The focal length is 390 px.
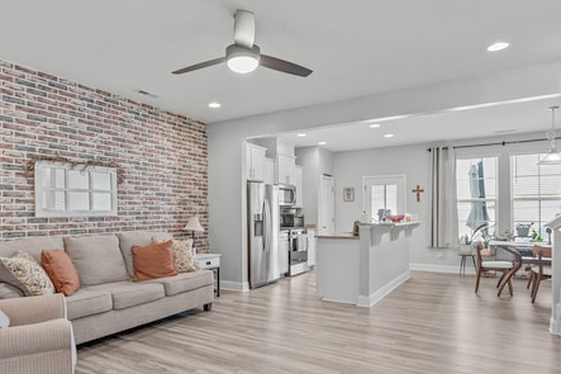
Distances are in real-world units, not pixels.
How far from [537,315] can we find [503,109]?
287 cm

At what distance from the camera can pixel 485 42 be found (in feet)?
12.5

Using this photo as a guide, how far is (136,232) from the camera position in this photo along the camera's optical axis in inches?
182

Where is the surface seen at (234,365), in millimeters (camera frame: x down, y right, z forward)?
(1429, -370, 3014)

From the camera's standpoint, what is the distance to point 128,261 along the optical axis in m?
4.32

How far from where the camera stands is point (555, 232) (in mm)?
4410

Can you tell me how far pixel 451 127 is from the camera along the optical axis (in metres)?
7.18

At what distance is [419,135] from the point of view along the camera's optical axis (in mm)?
7840

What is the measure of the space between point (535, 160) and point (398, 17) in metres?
6.10

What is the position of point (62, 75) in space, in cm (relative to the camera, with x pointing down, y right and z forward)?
(-123, -241, 416)

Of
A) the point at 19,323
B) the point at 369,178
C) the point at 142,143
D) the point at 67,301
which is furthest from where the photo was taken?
the point at 369,178

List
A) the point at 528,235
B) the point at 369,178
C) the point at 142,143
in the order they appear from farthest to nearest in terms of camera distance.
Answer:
the point at 369,178 → the point at 528,235 → the point at 142,143

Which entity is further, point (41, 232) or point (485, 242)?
point (485, 242)

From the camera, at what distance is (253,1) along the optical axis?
9.53ft

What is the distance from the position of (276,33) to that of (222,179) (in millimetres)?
3190

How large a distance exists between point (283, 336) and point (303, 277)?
366 cm

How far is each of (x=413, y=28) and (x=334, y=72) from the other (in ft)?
3.52

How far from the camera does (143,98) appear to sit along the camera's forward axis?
5073mm

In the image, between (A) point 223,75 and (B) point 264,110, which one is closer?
(A) point 223,75

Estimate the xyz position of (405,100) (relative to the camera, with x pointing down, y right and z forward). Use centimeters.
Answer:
(-103, 149, 503)

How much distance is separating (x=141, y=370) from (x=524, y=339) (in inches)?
140

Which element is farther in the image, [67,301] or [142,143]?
[142,143]

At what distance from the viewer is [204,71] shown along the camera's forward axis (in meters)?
4.17
